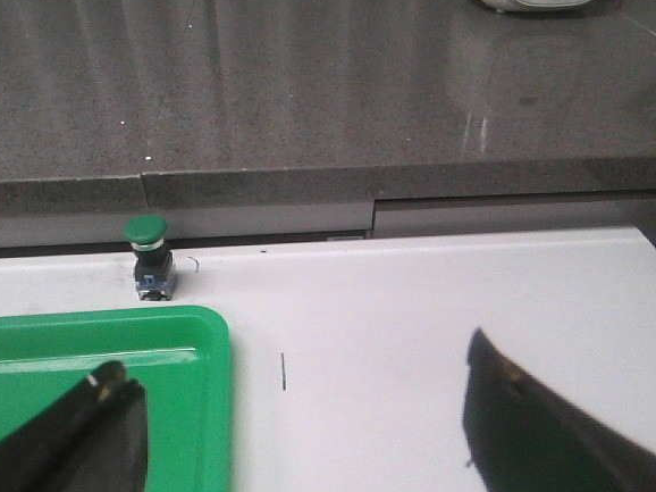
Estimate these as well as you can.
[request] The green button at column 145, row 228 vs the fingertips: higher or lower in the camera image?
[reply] higher
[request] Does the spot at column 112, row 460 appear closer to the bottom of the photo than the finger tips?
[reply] yes
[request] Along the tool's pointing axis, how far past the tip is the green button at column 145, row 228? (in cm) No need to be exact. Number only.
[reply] 37
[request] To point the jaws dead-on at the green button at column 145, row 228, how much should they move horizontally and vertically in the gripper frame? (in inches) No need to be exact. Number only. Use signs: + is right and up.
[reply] [-5, -4]
